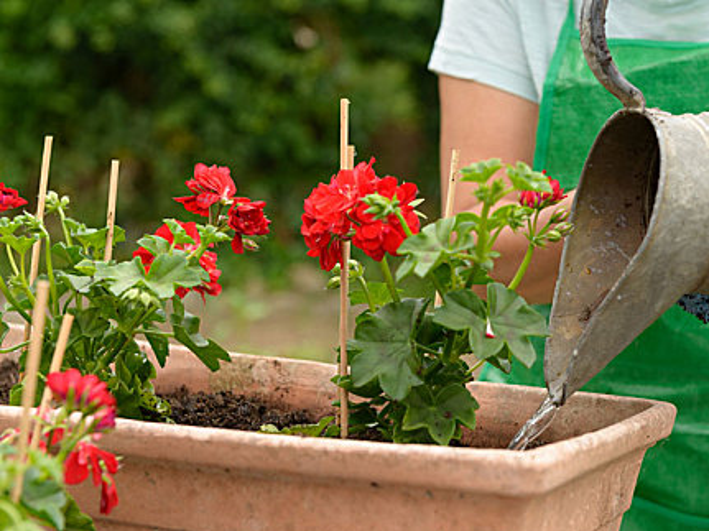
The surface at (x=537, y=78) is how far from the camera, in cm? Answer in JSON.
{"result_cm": 181.6}
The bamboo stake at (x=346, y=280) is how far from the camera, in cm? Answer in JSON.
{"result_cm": 127.8}
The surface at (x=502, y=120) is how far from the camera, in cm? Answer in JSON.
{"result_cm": 181.3}
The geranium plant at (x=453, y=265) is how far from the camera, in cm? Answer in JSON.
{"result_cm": 123.4}
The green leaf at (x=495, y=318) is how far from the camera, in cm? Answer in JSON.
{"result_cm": 121.3}
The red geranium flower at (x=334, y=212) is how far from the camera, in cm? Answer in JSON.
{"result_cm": 121.8}
